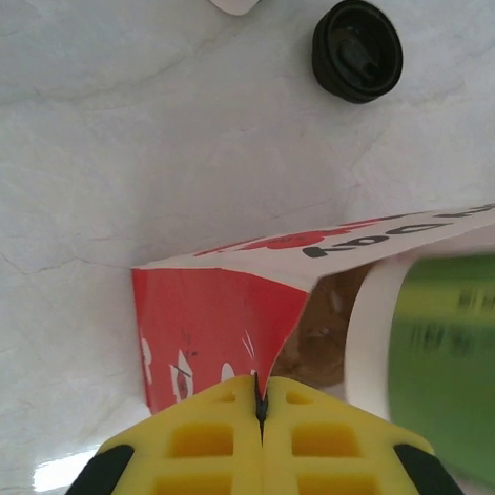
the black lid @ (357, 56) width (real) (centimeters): 9
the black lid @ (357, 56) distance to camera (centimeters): 39
